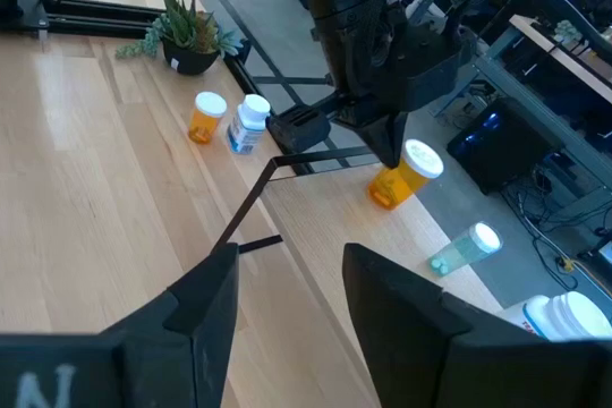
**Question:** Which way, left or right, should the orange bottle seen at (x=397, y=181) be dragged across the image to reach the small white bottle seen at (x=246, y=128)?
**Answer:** left

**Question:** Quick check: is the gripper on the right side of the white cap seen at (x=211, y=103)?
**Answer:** yes

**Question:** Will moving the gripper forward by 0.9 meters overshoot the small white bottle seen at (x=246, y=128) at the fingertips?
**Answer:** yes

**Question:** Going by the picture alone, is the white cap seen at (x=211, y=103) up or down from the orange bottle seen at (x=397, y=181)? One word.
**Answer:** up

